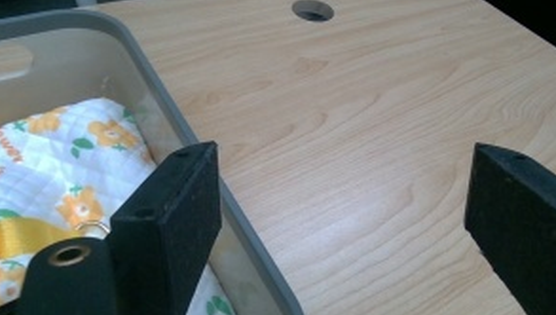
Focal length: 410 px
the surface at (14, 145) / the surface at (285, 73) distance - 22.6 centimeters
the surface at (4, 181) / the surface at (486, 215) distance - 23.0 centimeters
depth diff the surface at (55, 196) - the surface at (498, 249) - 15.8 centimeters
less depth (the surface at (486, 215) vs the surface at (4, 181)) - the surface at (486, 215)
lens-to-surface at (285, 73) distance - 39.1 centimeters
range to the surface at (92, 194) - 24.7 centimeters
